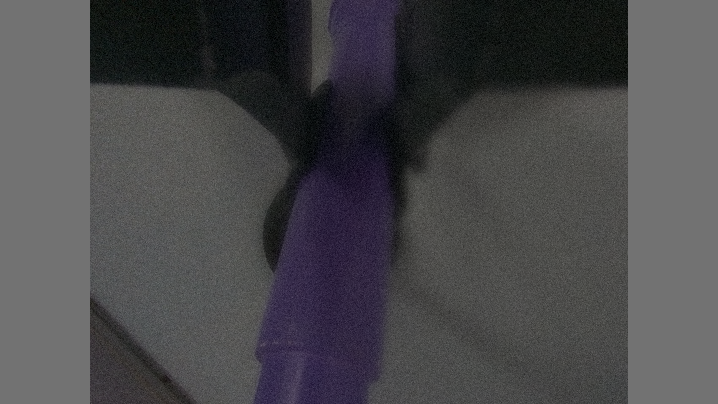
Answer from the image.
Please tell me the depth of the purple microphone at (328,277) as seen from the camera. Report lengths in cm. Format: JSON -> {"answer_cm": 9.4}
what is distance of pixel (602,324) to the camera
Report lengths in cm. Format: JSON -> {"answer_cm": 31.8}
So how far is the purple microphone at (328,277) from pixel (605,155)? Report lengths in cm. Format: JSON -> {"answer_cm": 31.7}
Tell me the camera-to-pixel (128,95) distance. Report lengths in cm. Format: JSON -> {"answer_cm": 30.4}
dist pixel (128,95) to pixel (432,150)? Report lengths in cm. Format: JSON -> {"answer_cm": 26.9}
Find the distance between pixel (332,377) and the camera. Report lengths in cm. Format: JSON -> {"answer_cm": 8.2}
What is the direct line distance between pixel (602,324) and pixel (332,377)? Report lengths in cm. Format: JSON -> {"answer_cm": 32.4}
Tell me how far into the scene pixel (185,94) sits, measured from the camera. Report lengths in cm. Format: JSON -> {"answer_cm": 30.6}
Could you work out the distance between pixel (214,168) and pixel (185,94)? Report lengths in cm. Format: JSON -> {"answer_cm": 6.9}
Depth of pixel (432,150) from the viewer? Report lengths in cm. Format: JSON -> {"answer_cm": 31.3}
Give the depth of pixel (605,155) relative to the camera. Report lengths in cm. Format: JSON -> {"answer_cm": 31.7}
